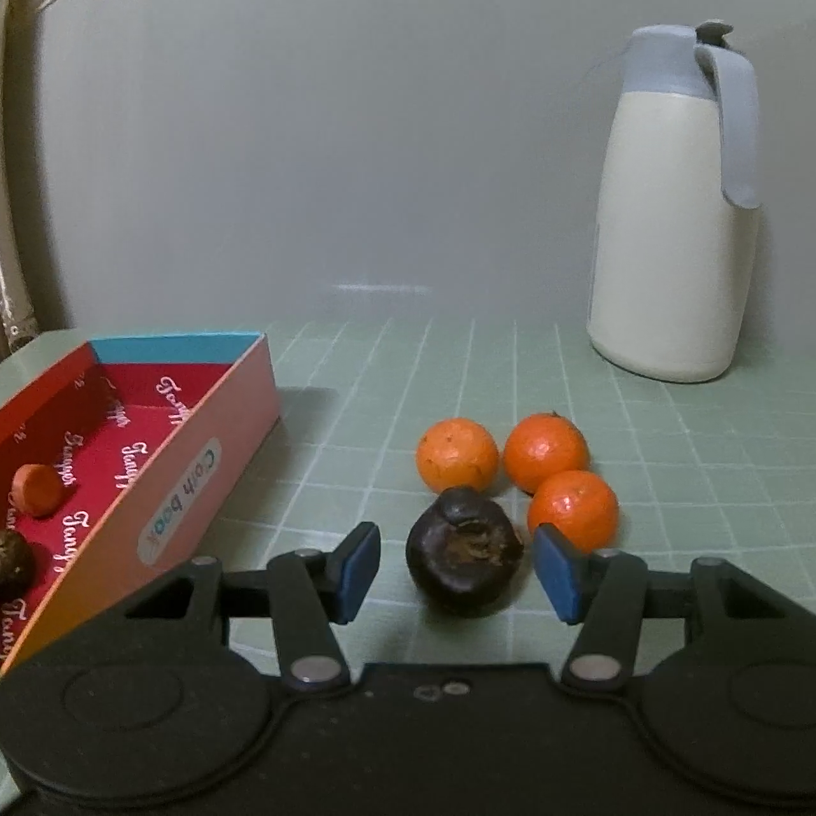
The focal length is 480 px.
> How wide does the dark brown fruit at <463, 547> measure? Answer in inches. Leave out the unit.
1.7
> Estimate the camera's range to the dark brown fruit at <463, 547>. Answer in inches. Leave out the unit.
6.9
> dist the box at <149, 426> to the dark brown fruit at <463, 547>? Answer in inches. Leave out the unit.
9.5
